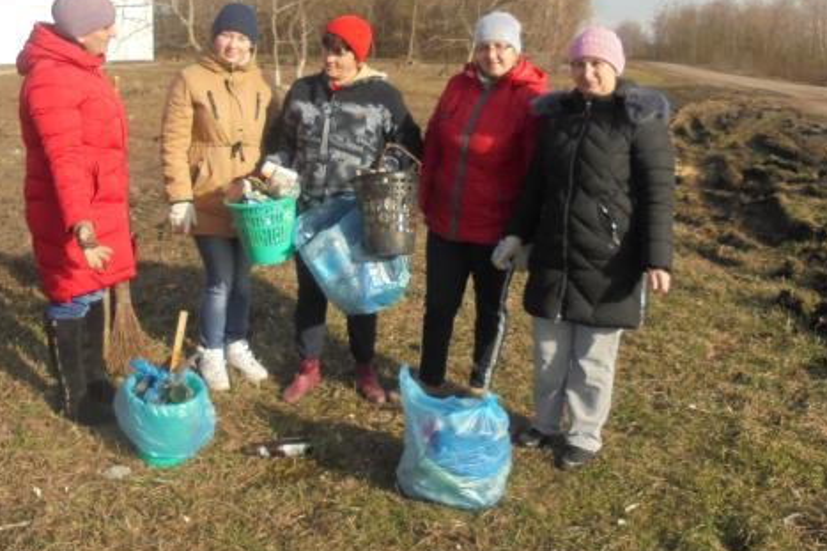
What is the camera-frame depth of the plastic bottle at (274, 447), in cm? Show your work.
Edge pixels: (245, 448), (311, 448)
Physical size across the line of sight ≈ 28.8 cm
Apparent size = 311 - 245 = 66 px
Focal length ≈ 800 px
Distance from the camera = focal length * physical size / apparent size = 800 * 28.8 / 66 = 349.1 cm
